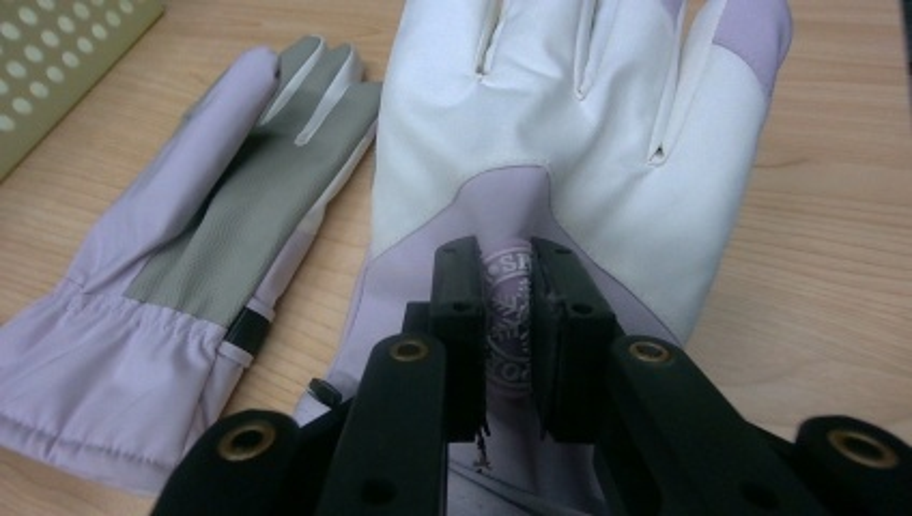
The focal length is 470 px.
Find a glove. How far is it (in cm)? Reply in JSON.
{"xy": [127, 351], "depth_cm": 18.1}
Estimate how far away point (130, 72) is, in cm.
33.3
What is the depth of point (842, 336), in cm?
17.3
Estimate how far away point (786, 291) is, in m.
0.184
